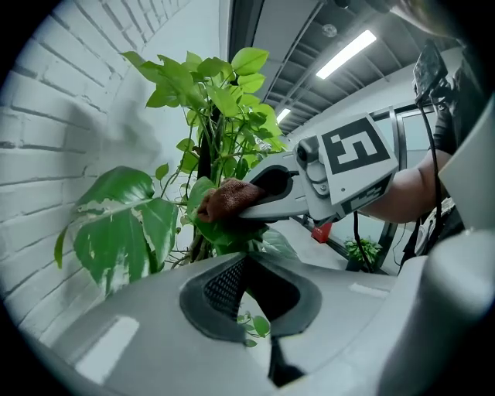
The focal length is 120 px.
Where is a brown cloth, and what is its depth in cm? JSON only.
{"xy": [220, 204], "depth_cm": 13.0}
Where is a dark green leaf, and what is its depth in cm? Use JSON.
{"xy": [160, 172], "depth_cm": 48.7}
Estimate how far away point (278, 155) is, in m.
0.168
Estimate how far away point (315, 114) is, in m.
2.694
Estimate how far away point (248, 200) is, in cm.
15.3
